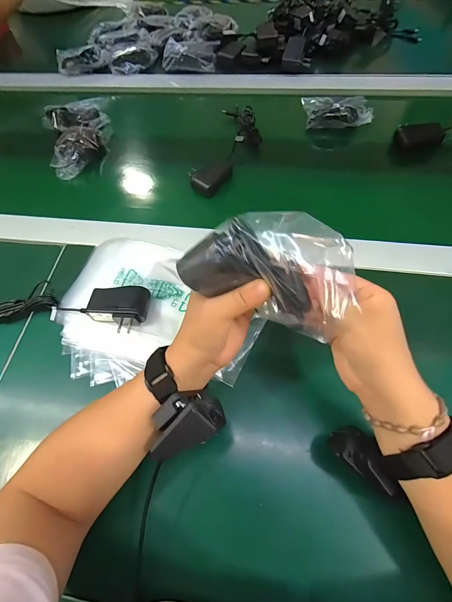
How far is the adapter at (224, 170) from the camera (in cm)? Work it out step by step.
Endpoints: (251, 107), (206, 198)
True span ~ 18.5 cm
Span in pixels = sqrt((251 - 206)**2 + (198 - 107)**2) = 102 px
Focal length ~ 300 px
Depth = focal length * true span / span in pixels = 300 * 18.5 / 102 = 54.4 cm
